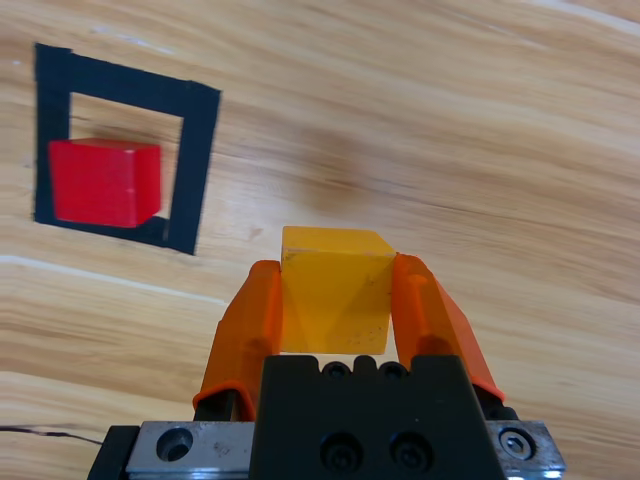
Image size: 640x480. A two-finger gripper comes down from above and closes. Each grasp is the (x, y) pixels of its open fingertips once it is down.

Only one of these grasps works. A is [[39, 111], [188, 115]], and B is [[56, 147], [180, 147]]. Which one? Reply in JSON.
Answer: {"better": "B", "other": "slips"}

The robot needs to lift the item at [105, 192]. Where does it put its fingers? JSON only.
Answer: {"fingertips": [[49, 172], [190, 180]]}

